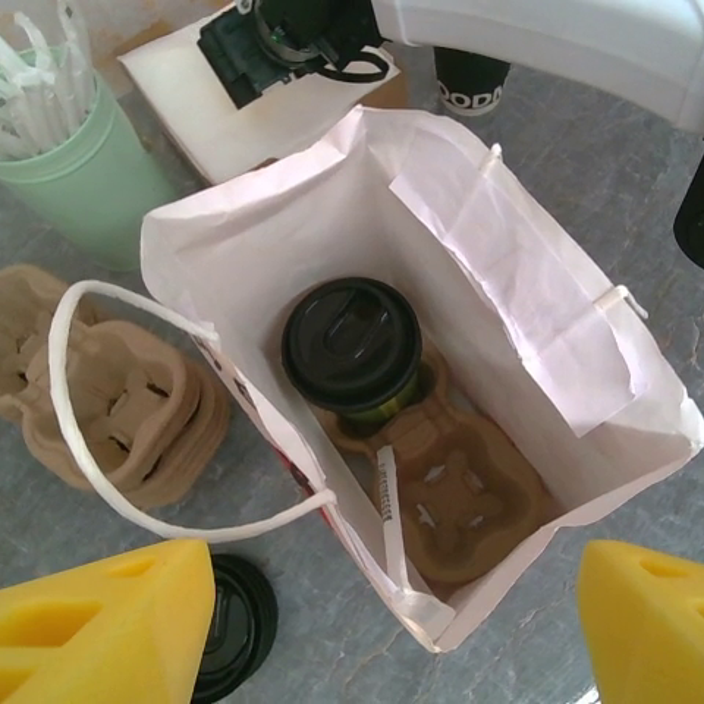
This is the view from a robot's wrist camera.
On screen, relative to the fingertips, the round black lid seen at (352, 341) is higher.
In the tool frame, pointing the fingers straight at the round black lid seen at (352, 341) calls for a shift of 25 mm left and 75 mm down.
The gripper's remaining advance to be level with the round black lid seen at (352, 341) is 252 mm.
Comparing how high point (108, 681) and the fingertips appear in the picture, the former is lower.
